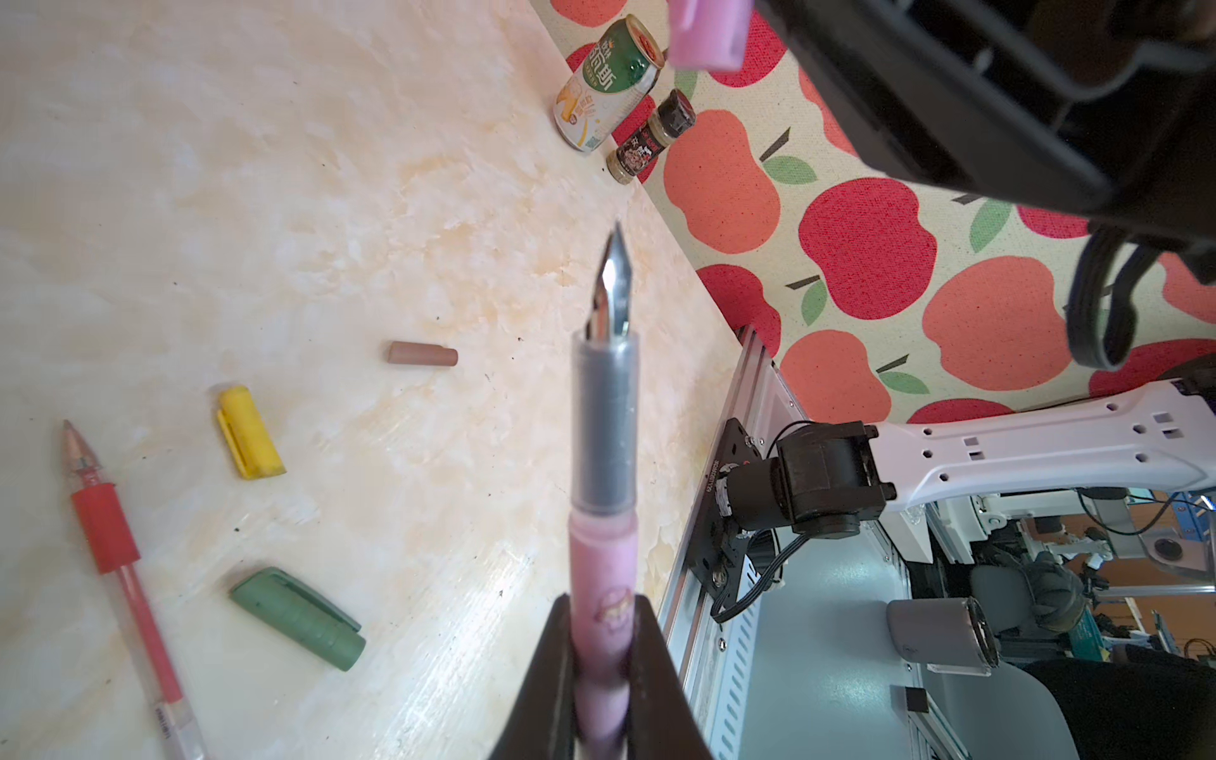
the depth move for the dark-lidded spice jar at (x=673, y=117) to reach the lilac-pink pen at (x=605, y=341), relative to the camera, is closer
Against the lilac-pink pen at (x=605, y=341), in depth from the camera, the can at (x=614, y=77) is farther.
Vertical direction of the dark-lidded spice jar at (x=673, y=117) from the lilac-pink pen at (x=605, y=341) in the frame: up
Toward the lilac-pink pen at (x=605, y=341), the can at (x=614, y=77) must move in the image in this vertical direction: down.
